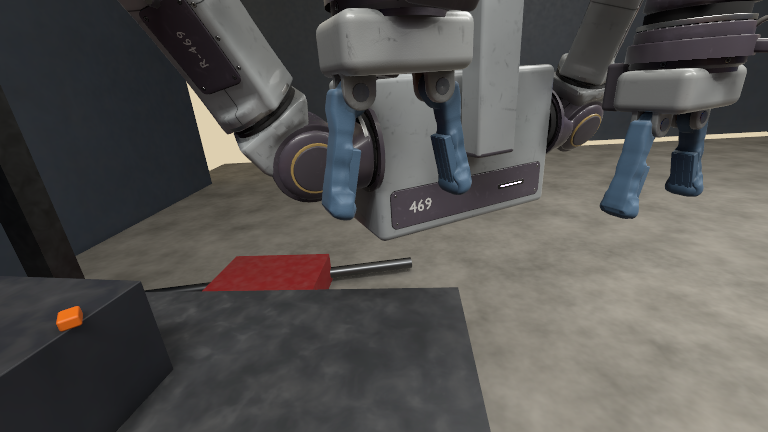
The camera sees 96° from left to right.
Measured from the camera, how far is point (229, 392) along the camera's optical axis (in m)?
0.49

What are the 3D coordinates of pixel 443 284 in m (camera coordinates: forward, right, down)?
(2.073, 0.355, 0.408)

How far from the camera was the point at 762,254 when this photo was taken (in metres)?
2.15

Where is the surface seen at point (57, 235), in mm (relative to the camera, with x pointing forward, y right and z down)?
(1257, -1179, 70)

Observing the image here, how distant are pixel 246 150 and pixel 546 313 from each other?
1.80 meters

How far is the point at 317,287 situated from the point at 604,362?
136.5 centimetres

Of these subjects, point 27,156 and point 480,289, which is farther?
point 480,289

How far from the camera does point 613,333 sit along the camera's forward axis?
160.4cm

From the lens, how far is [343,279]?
2201mm

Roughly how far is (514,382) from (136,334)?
135.1cm

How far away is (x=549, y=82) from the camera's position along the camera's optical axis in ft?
1.65

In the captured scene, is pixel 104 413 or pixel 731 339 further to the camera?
pixel 731 339

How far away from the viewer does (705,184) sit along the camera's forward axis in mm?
3402

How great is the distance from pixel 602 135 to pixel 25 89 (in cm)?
695.0

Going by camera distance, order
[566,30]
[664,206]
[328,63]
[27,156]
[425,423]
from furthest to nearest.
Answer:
[566,30] > [664,206] > [27,156] > [425,423] > [328,63]

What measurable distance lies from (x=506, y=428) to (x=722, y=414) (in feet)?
2.46

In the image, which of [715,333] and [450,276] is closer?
[715,333]

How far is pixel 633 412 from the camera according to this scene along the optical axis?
48.63 inches

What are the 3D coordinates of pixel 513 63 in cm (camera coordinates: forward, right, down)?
(41.0, 15.3, -18.0)

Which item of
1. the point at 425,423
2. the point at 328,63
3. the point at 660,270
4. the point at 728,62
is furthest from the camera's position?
the point at 660,270

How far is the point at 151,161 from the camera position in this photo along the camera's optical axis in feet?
11.98

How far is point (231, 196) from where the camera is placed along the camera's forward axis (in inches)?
161.36

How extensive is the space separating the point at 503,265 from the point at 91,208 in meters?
3.35
